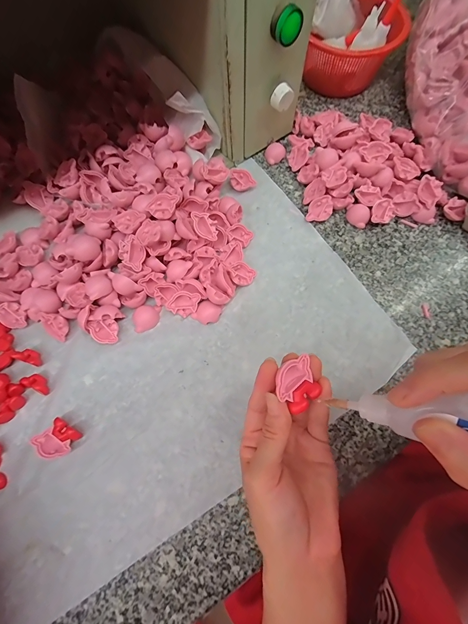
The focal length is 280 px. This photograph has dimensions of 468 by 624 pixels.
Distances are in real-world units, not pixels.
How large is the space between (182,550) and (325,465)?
161mm

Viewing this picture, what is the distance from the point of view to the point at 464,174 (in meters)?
0.35

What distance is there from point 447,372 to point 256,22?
1.060 ft

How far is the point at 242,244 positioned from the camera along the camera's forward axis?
34.6 centimetres

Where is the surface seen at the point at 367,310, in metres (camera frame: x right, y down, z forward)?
(0.154, -0.002, 0.326)

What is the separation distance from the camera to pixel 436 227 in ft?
1.17

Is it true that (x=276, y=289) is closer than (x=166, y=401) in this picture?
No

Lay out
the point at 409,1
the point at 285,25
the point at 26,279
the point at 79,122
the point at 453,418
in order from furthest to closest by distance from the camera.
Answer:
the point at 409,1 > the point at 79,122 > the point at 26,279 > the point at 285,25 > the point at 453,418

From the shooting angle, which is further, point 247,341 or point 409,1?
point 409,1

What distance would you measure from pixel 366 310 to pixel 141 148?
34.2 centimetres

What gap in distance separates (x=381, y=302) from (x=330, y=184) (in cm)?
15.4

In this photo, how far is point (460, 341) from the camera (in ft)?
1.03

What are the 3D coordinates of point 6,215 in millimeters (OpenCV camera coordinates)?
(-286, -122, 355)

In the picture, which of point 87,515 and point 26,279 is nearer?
point 87,515

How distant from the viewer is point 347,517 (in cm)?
27.5

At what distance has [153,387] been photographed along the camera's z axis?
298mm

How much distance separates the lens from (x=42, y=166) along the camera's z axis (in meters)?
0.34

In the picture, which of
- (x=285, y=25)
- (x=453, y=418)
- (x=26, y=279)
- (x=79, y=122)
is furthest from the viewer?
(x=79, y=122)

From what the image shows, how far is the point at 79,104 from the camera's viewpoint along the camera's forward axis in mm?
378

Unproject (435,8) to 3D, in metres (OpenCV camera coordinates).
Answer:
(0.251, -0.379, 0.351)

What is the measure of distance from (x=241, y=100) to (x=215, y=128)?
4.7cm

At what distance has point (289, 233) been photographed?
358mm

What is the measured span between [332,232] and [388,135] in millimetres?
163
